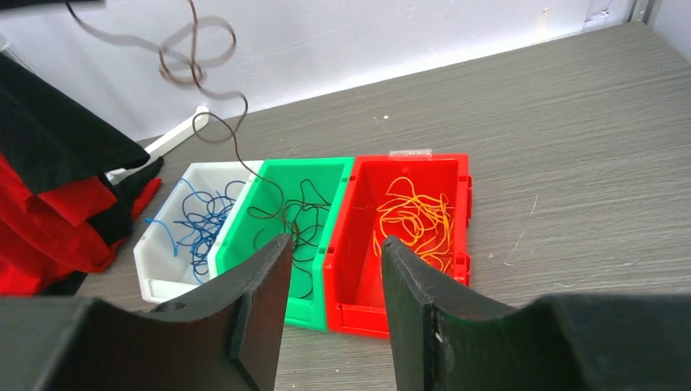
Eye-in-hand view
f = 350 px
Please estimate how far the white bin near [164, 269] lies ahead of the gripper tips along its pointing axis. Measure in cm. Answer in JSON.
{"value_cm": 13.1}
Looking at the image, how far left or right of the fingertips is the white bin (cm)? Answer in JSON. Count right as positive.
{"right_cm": -21.5}
